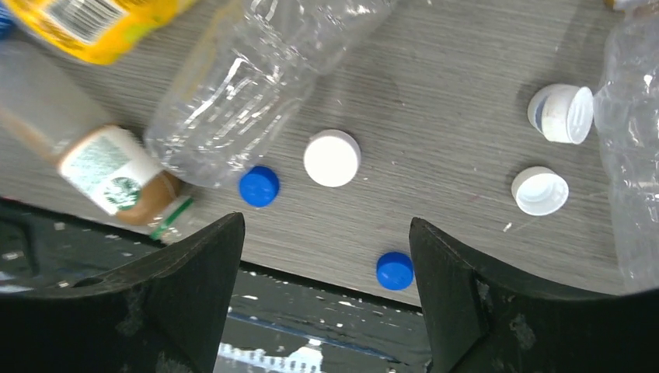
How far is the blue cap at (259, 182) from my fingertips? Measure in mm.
117 millimetres

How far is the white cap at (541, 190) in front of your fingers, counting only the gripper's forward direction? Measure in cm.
6 centimetres

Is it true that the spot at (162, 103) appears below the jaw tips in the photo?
no

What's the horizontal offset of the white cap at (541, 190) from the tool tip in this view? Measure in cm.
right: 14 centimetres

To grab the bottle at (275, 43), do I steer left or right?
left

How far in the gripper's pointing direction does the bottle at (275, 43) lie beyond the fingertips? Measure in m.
0.09 metres

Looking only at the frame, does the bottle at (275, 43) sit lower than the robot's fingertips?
no

